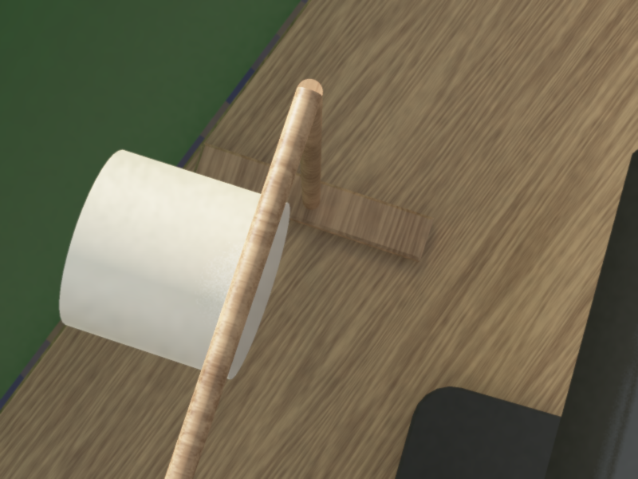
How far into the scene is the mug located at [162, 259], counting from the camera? Roughly 73.6 centimetres
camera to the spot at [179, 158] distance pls Roughly 196.9 centimetres
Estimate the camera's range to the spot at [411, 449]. Roughly 104.1 centimetres
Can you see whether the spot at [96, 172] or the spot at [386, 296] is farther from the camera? The spot at [96, 172]
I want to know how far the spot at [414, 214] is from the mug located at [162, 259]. Roughly 34.8 centimetres
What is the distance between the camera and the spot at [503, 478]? Roughly 103.9 centimetres
